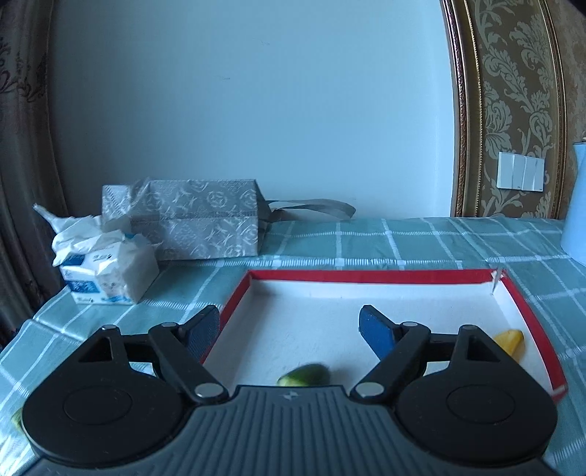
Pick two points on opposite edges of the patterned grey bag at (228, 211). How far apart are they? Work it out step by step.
Actual size ~ 11.6 cm
Opposite edges: (228, 180), (228, 257)
Size in pixels = 257 - 180 = 77 px
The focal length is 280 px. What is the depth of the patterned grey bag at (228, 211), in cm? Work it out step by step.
Depth = focal length * actual size / size in pixels = 280 * 11.6 / 77 = 42.2 cm
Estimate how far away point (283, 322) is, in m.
0.29
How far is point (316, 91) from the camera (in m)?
0.57
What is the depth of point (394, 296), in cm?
29.8
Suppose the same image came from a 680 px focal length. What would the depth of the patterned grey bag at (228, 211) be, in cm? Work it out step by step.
Depth = focal length * actual size / size in pixels = 680 * 11.6 / 77 = 102.4 cm
